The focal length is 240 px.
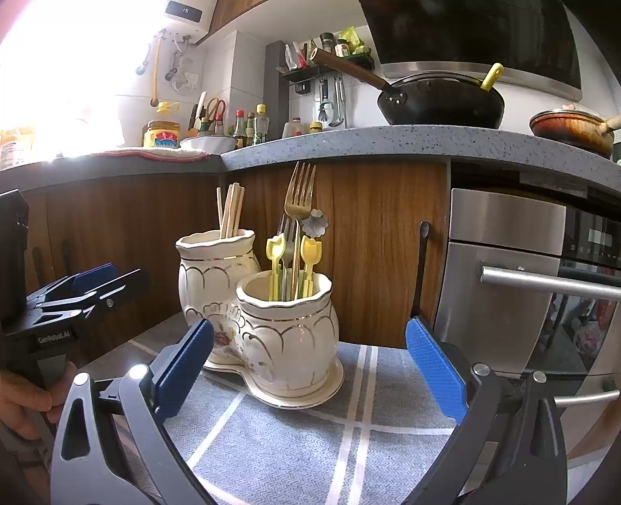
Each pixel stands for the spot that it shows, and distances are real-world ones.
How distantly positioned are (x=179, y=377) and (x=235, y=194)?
228mm

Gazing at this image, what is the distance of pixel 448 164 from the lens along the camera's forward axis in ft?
0.93

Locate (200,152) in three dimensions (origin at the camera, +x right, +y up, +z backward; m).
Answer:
(-0.225, 0.213, -0.432)

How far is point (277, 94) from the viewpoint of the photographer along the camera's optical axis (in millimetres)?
940

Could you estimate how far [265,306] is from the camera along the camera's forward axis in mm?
166

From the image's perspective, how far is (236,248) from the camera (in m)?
0.21

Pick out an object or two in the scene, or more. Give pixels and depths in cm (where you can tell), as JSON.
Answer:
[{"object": "gold fork", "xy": [299, 198], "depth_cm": 24.3}, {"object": "black wok", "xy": [439, 101], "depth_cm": 38.0}, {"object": "bar handle", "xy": [543, 284]}, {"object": "pan", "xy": [571, 128]}]

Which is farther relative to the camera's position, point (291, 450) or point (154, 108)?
point (154, 108)

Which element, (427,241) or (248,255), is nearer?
(248,255)

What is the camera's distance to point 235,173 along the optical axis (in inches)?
19.94

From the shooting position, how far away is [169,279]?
17.58 inches

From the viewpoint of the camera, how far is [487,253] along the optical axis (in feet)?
0.90

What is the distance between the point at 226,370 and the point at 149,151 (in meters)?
0.39

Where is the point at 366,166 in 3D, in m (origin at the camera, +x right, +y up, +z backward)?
(0.092, 0.139, -0.350)

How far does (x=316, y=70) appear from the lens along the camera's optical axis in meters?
0.80

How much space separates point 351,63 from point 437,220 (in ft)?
1.19

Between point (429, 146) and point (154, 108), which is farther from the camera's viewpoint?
point (154, 108)

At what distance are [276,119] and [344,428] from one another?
1.12 metres
